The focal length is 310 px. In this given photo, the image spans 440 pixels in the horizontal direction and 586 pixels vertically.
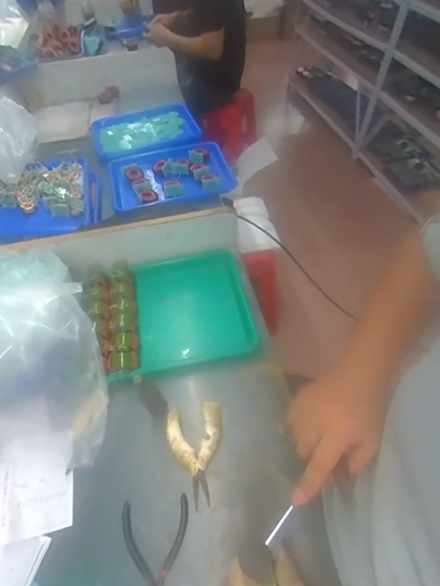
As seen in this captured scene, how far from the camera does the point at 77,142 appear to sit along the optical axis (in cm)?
101.6

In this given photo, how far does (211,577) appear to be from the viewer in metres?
0.39

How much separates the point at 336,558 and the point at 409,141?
8.176 feet

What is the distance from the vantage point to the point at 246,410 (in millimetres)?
508

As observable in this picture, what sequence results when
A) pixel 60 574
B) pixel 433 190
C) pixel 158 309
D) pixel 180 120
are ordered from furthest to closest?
pixel 433 190 > pixel 180 120 > pixel 158 309 > pixel 60 574

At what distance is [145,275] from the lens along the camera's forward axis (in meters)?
0.66

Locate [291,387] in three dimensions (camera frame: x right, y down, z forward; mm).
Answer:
(119, 159, 518)

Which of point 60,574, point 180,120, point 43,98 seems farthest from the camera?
point 43,98

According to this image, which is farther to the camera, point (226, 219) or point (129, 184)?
point (129, 184)

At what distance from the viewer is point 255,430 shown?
48.9 cm

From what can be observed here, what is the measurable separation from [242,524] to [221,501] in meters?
0.04

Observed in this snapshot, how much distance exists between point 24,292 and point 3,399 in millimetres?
159

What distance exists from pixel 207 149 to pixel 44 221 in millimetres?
518

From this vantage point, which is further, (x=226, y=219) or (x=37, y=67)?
(x=37, y=67)

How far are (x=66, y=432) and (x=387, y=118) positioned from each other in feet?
8.45

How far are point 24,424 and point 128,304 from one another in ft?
0.80

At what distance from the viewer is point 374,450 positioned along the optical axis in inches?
12.89

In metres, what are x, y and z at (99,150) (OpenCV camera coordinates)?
(-0.371, -0.441, 0.952)

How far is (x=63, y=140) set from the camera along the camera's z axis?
3.347 feet

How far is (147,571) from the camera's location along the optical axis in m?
0.40

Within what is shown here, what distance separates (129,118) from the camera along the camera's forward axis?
111.9 cm

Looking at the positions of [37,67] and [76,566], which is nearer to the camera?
[76,566]

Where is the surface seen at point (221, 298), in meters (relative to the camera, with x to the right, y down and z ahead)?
(0.004, 0.011, 0.638)
